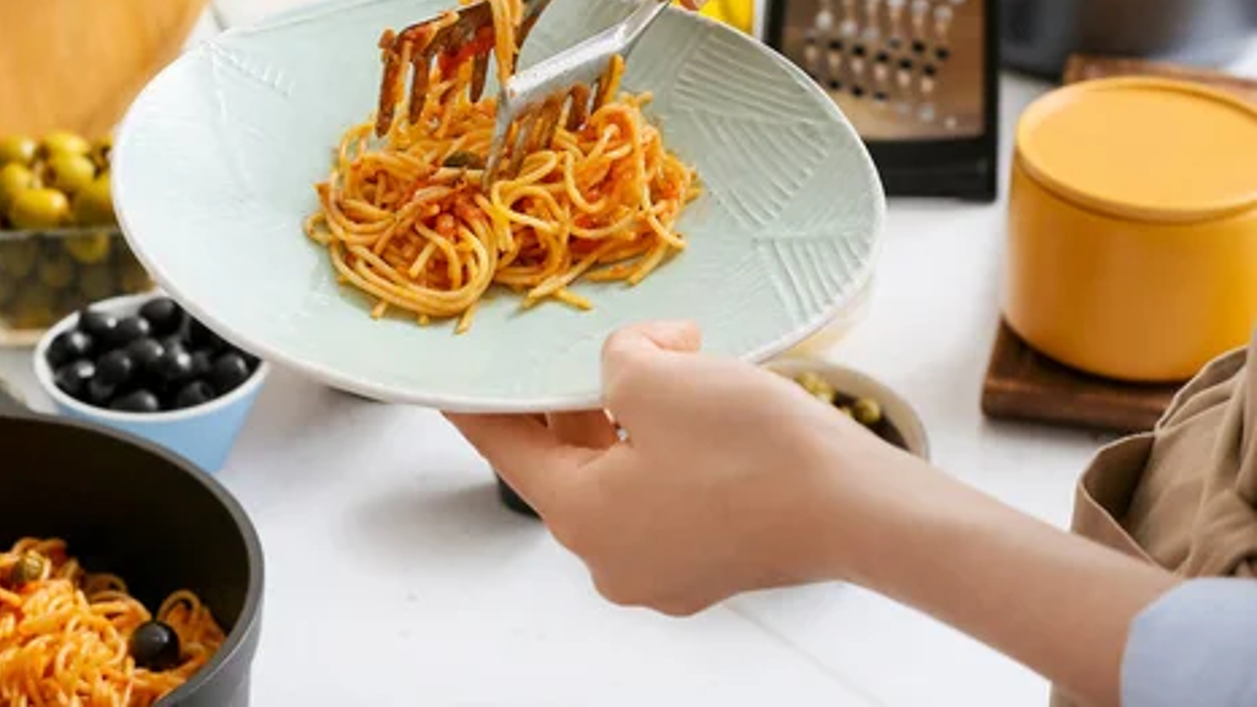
What's the length of the vector from the spaghetti with tomato sauce at (511, 225) to the bowl of black olives at (152, 376)?
a) 789 millimetres b) 536 millimetres c) 247 millimetres d) 364 millimetres
-> c
The bowl of black olives at (152, 376) or the plate with pasta at (519, 244): which one is nearer the camera?
a) the bowl of black olives b) the plate with pasta
-> b
What is the maximum extent of the bowl of black olives at (152, 376)?
a) 51 millimetres b) 90 millimetres
-> b
